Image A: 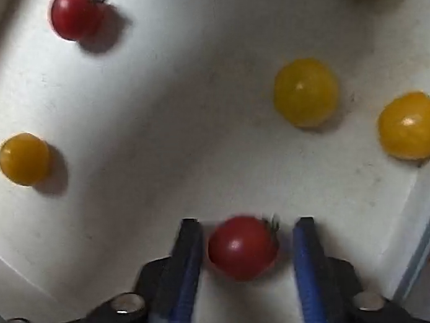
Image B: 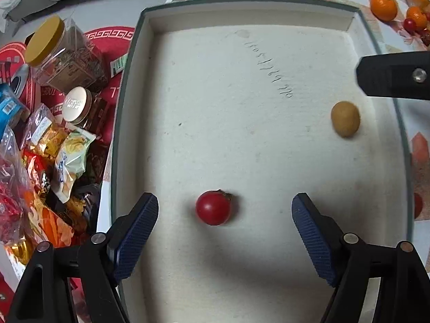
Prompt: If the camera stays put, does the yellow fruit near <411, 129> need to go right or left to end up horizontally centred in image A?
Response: left

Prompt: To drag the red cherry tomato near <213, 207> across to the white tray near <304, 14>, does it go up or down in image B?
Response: up

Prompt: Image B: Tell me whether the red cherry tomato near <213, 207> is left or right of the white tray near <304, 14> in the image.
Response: left

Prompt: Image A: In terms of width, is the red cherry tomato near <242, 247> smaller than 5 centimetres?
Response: yes

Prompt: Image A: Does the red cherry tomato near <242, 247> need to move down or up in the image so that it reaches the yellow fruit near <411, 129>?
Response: up

